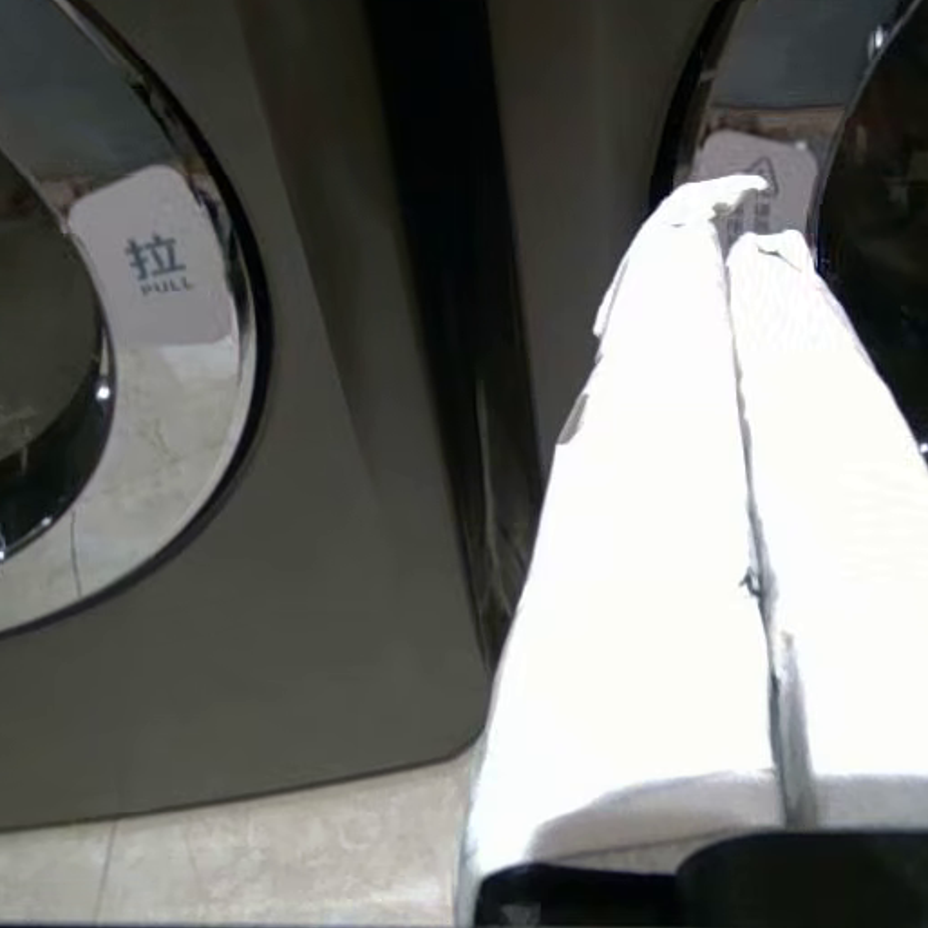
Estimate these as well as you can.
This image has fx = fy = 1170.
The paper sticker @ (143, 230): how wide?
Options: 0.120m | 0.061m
0.061m
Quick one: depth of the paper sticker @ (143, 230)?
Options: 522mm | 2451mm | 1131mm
522mm
